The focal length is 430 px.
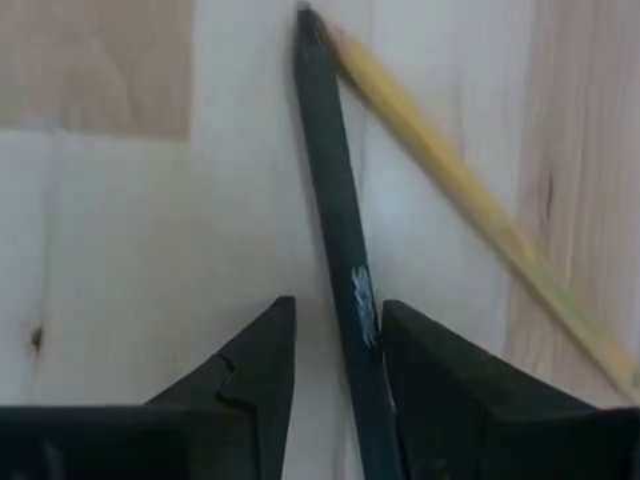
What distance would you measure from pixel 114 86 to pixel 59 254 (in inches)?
1.50

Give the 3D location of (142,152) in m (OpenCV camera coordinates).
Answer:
(-0.039, -0.019, 0.093)

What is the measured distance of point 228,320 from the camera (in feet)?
0.328

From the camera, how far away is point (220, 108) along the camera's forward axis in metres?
0.096

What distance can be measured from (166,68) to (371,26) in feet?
0.156

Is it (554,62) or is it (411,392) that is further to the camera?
(554,62)

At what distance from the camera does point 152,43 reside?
9.2 cm

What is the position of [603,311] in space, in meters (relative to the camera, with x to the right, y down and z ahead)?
(0.077, 0.019, 0.121)

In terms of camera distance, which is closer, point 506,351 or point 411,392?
point 411,392

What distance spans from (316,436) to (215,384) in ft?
0.176

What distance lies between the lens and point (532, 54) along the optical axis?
11.0cm

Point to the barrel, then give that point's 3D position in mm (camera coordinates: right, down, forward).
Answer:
[330,174], at (2, -15, 98)

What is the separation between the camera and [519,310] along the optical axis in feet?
0.379

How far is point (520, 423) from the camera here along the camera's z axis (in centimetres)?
5.3

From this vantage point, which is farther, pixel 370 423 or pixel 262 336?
pixel 370 423

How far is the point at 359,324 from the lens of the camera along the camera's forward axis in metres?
0.100

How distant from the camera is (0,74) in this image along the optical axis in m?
0.086

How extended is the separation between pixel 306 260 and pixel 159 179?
0.124 feet
